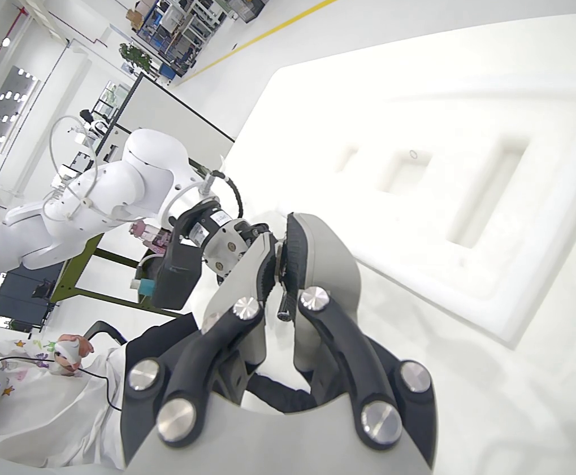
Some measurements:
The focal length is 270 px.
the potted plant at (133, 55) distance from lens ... 506.1 cm.
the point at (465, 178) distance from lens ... 23.1 cm.
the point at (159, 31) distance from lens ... 486.2 cm.
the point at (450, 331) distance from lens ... 23.1 cm.
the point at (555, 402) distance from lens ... 16.7 cm.
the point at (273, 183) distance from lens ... 51.9 cm.
